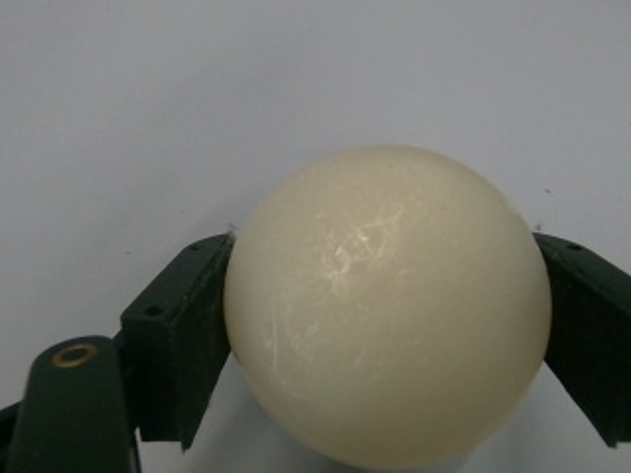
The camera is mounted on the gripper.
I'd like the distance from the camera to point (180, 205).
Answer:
0.138 m
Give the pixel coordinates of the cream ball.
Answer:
(387, 300)
